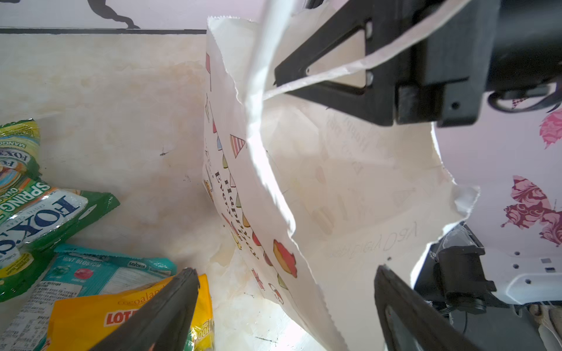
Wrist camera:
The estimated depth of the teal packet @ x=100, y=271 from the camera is 231 mm.
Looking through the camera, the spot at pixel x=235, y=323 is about 277 mm away.
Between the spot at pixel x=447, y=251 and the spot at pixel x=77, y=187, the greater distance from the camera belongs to the spot at pixel x=447, y=251.
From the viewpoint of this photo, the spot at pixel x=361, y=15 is 98 mm away.
